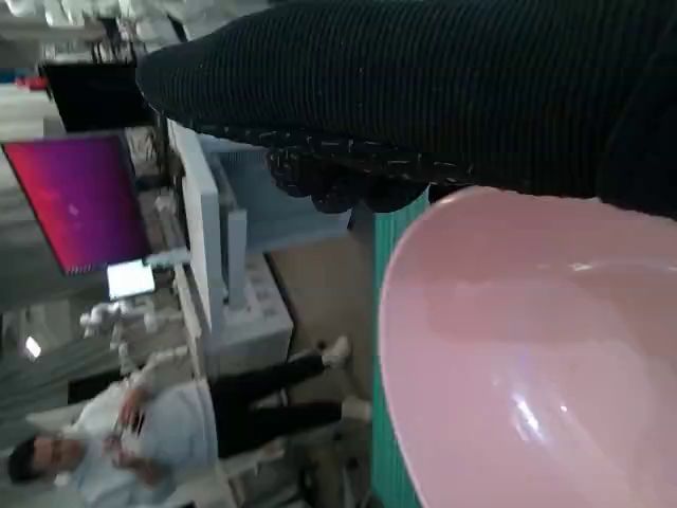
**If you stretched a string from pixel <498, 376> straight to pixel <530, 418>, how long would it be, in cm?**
2.4 centimeters

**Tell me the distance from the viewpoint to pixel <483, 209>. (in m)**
0.155 meters

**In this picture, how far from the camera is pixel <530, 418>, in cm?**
20.6 centimeters

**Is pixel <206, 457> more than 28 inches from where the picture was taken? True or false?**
True

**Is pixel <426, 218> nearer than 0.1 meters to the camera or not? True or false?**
False

